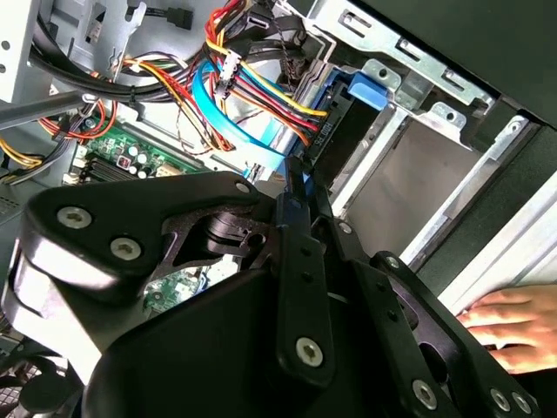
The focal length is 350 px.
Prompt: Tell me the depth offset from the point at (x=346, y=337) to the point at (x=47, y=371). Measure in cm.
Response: Approximately 23.8 cm

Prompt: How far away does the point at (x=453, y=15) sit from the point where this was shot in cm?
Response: Approximately 12.3 cm

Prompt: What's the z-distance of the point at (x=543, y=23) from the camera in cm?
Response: Approximately 12.3 cm

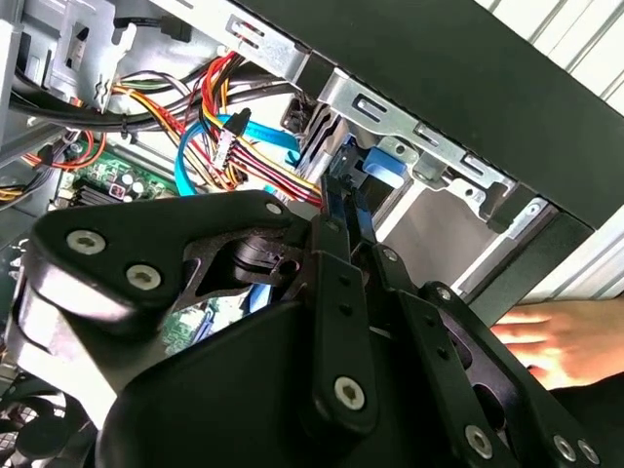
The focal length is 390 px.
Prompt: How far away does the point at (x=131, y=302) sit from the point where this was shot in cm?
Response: Approximately 6.5 cm

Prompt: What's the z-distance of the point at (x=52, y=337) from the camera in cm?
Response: Approximately 7.0 cm

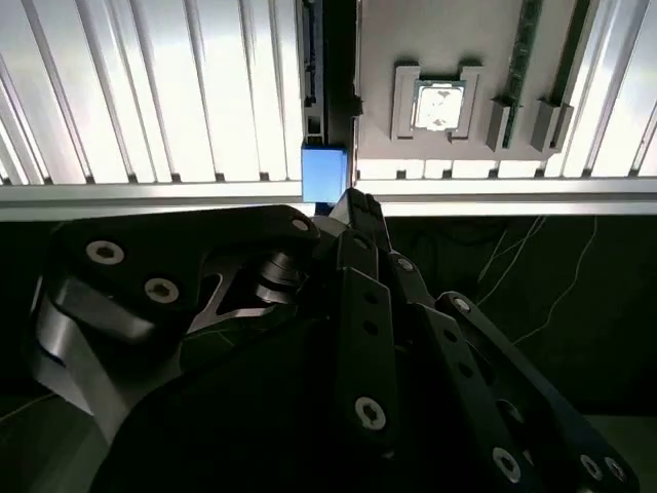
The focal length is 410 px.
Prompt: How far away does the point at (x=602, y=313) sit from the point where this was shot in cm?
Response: Approximately 151.1 cm

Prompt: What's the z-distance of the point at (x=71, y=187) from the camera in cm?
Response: Approximately 36.3 cm

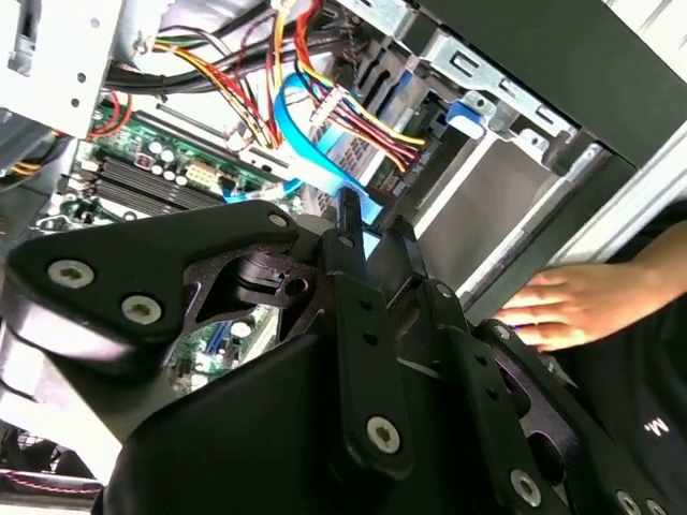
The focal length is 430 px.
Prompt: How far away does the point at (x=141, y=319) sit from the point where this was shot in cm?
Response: Approximately 6.6 cm

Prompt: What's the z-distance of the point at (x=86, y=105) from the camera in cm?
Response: Approximately 15.7 cm

